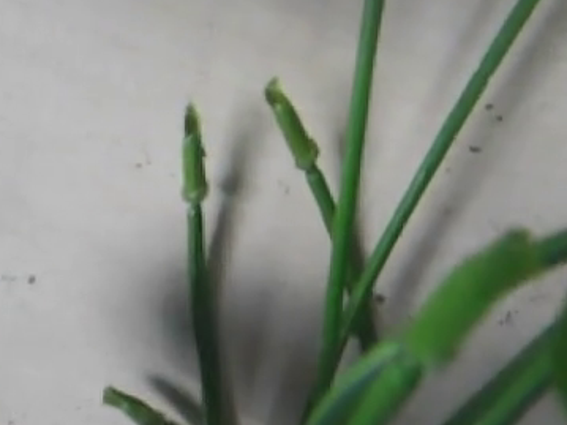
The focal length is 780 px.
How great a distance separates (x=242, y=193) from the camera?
0.474ft

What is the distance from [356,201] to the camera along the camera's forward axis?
143 millimetres

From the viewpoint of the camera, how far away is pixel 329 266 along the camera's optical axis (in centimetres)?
14.9

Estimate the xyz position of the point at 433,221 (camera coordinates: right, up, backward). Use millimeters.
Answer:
(28, -2, -145)

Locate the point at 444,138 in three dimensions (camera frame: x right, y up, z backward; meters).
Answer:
(0.029, 0.013, -0.137)

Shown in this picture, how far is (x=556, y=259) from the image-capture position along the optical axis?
0.144 meters

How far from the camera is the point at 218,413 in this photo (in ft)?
0.526

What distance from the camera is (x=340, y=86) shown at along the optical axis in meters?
0.136

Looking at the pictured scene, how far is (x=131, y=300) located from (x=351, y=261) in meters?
0.043

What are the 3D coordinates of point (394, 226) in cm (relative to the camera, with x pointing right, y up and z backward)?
(2.0, -0.3, -14.3)

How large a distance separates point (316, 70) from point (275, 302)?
0.151 feet

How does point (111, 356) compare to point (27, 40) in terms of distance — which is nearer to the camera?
point (27, 40)

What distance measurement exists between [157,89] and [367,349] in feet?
0.211

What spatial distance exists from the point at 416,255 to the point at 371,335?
0.061ft

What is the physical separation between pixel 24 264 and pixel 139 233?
0.024m

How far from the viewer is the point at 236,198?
145 mm

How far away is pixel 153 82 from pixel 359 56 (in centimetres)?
3.7

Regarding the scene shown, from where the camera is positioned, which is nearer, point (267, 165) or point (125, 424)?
point (267, 165)

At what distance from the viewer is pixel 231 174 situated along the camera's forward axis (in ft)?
0.470

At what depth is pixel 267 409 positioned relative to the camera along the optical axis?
0.161m

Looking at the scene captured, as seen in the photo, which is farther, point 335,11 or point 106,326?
point 106,326
